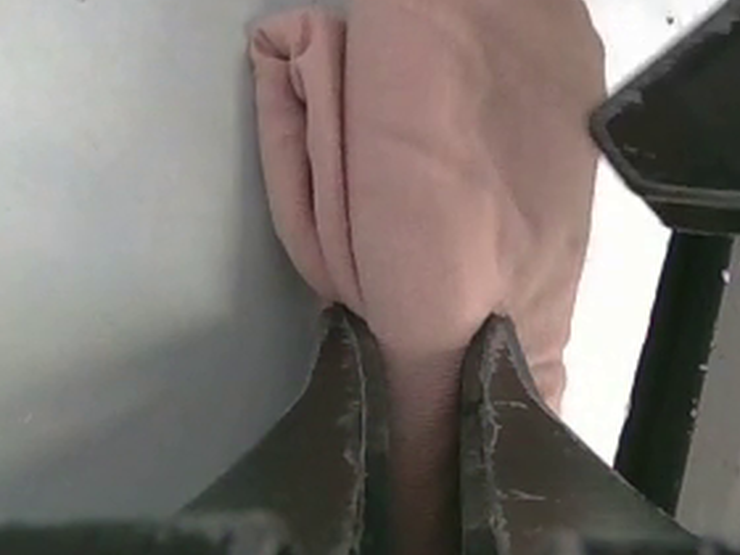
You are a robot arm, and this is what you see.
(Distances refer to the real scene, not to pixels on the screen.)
Query: Compute the norm of the vector from the spot at (x=508, y=482) to the spot at (x=207, y=175).
Result: The distance is about 69 mm.
Query: What depth would a depth sensor at the camera report for the spot at (x=432, y=363)?
Result: Close to 125 mm.
Query: What's the camera's distance to the spot at (x=218, y=6)?
Result: Roughly 142 mm.
